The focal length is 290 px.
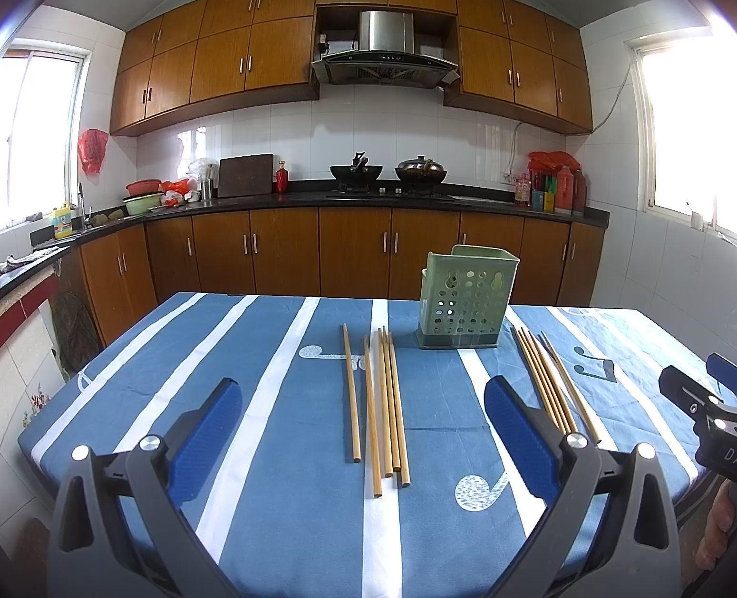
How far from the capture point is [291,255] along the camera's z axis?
1.547 metres

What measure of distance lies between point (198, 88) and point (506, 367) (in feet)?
7.062

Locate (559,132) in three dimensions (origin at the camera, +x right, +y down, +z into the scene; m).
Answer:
(1.587, -1.380, 1.737)

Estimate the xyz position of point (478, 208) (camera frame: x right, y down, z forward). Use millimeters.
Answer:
(607, -502, 1485)

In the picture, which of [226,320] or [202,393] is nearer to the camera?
[202,393]

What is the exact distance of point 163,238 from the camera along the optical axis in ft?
4.771

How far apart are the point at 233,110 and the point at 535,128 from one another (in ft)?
7.723

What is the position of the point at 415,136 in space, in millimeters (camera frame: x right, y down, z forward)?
(339, -1157, 1835)

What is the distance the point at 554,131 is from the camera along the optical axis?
1.774 m

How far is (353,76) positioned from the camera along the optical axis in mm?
1513

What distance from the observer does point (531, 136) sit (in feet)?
5.944

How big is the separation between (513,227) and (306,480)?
169.6 centimetres

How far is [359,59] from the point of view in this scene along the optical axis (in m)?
1.244

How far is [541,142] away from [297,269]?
6.996 feet

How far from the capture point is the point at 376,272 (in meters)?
1.609

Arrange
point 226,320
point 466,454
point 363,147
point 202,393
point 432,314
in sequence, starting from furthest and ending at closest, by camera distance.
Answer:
point 363,147 → point 226,320 → point 432,314 → point 202,393 → point 466,454

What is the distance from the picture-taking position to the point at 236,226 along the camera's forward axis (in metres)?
1.463

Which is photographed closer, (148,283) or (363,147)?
(148,283)

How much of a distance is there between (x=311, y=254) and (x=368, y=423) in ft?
4.442

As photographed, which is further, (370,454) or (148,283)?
(148,283)

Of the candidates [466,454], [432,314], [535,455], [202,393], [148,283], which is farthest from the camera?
[148,283]

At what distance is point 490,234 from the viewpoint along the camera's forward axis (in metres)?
1.545

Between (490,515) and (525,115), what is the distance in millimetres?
2320
